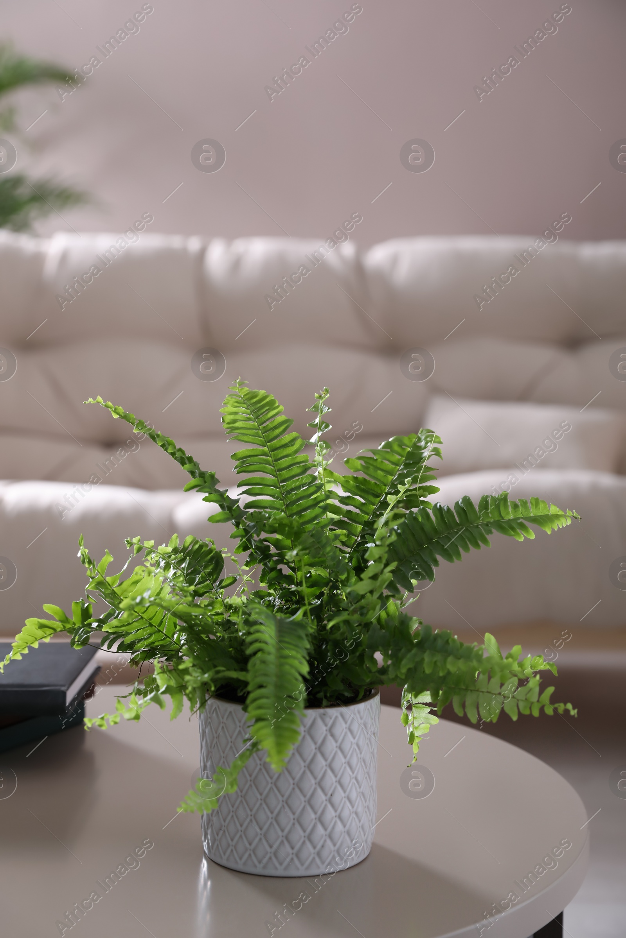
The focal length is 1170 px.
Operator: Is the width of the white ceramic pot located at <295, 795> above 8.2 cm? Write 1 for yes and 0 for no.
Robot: 1
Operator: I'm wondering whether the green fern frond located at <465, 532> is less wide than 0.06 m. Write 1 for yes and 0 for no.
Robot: 1
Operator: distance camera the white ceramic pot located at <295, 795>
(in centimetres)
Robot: 85 cm
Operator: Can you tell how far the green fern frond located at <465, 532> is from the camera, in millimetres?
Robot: 885 mm
